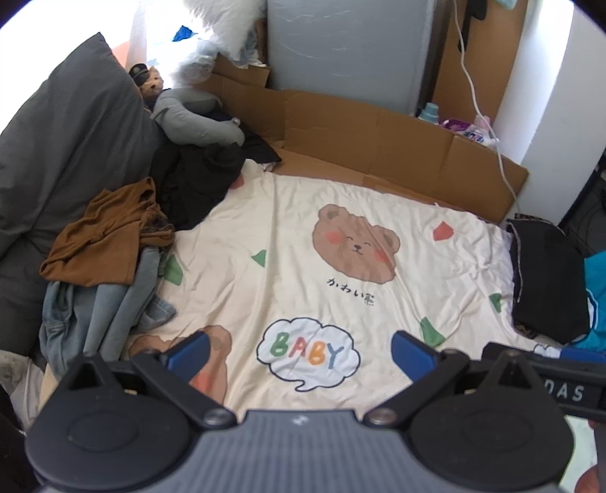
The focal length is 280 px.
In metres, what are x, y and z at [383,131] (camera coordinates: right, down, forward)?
(0.229, -0.377, 0.690)

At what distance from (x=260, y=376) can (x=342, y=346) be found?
155mm

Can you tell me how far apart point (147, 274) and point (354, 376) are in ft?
1.39

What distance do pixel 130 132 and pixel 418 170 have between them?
2.571 feet

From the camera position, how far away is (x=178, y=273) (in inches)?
21.61

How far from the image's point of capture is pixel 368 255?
0.60 m

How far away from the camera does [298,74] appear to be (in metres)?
0.68

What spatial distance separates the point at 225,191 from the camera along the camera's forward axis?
2.161ft

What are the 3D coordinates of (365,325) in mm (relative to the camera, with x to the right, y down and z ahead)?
(122, 108, 511)

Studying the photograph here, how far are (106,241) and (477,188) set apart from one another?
3.007 ft

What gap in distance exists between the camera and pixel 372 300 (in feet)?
1.78

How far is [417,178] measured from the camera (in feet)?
2.42

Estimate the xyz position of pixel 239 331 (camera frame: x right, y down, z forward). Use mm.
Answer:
(-110, 115, 488)

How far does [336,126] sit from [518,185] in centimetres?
55.0

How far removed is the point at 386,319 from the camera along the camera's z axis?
0.52m

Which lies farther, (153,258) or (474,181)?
(474,181)

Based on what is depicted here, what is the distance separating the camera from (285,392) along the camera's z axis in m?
0.43

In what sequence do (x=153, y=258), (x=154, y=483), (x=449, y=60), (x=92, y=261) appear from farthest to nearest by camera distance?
(x=449, y=60), (x=153, y=258), (x=92, y=261), (x=154, y=483)

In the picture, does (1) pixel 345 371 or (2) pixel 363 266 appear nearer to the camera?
(1) pixel 345 371

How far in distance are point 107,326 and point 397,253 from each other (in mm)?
609

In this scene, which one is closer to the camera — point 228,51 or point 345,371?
point 345,371

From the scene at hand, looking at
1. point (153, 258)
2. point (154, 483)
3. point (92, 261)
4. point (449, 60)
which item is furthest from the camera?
point (449, 60)

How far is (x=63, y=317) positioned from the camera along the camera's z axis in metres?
0.37
